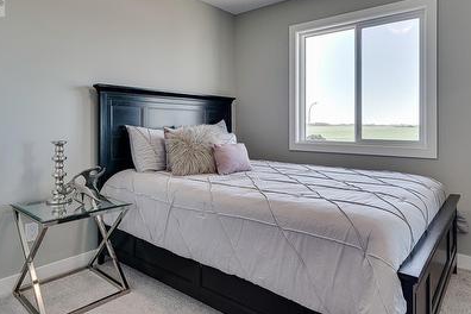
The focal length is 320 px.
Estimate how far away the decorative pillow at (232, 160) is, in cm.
263.1
